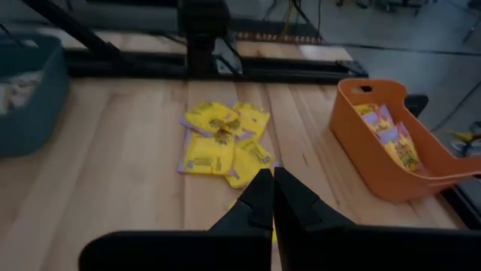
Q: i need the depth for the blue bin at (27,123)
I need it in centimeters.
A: Somewhere near 29.9 cm.
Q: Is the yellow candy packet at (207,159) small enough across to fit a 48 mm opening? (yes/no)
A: No
